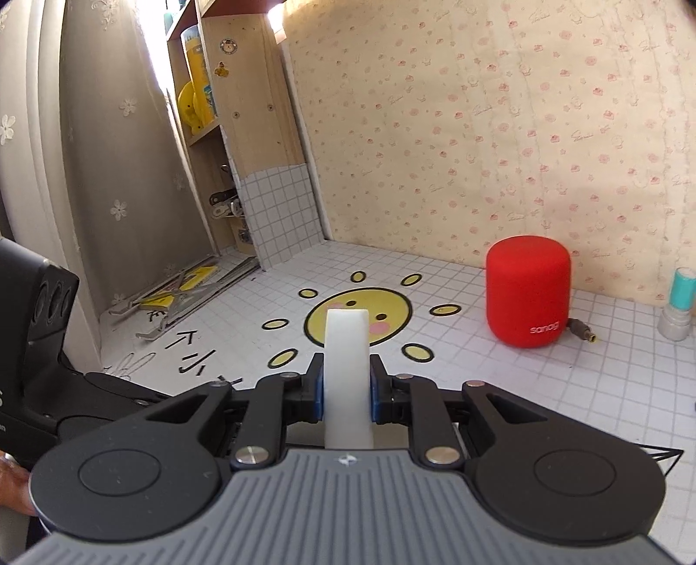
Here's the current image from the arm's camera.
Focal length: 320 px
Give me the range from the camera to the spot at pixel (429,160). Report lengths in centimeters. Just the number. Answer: 38.0
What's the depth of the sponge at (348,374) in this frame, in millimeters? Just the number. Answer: 108
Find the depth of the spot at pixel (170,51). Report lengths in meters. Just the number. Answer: 0.480
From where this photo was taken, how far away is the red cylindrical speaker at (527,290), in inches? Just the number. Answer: 8.9
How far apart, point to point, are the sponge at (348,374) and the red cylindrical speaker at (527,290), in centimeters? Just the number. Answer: 18.4
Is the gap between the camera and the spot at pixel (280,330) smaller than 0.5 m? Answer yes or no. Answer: Yes
